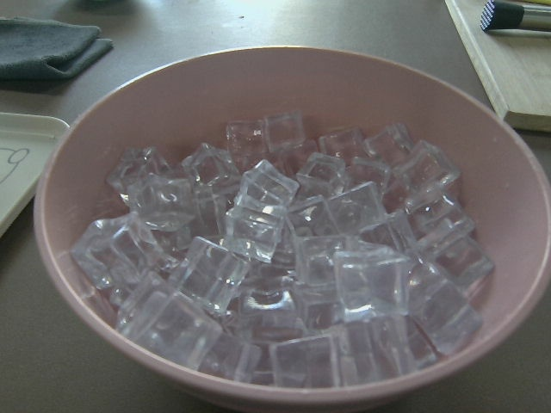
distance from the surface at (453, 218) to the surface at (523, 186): 32 mm
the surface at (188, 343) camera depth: 135 mm
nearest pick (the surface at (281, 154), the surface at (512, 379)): the surface at (512, 379)
